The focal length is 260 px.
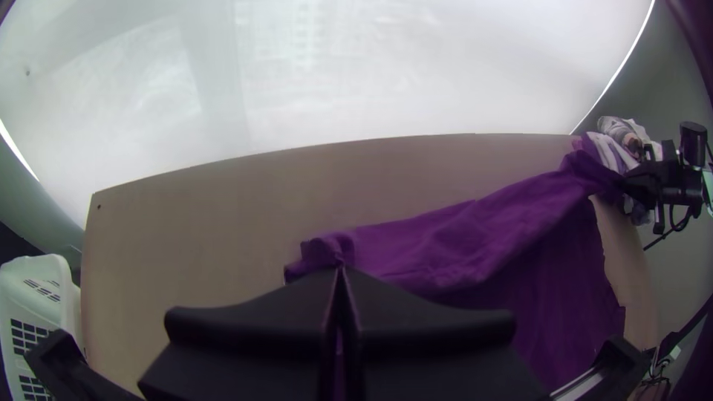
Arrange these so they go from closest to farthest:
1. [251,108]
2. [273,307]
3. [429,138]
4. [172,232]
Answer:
[273,307]
[172,232]
[429,138]
[251,108]

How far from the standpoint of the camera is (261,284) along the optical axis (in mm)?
220

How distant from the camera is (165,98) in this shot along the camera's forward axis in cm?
35.2

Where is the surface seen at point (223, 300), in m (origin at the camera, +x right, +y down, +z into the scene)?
(-0.105, 0.087, 0.207)

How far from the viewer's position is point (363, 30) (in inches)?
15.00

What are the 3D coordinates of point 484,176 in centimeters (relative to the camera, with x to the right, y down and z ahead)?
(20.8, -4.2, 32.1)

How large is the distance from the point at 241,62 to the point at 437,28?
388mm

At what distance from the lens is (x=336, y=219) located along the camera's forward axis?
26.2 cm

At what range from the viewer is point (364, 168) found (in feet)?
0.975

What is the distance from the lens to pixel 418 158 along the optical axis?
12.51 inches

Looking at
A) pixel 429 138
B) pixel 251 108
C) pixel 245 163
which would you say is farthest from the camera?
pixel 251 108

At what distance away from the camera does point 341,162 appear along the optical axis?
29.9cm

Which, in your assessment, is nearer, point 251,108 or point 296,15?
point 296,15

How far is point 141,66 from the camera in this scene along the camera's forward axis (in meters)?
0.285

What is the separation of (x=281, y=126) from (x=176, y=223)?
31.8 cm

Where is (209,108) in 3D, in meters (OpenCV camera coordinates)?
(-0.238, -0.179, 0.404)

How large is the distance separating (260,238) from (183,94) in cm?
32.7

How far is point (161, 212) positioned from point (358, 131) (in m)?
0.435

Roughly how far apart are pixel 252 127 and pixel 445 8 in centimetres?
46.8

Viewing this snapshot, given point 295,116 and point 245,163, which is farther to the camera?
point 295,116

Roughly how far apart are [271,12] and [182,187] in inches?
11.84

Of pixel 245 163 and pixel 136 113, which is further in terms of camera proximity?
pixel 136 113

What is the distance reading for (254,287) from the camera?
21.7cm
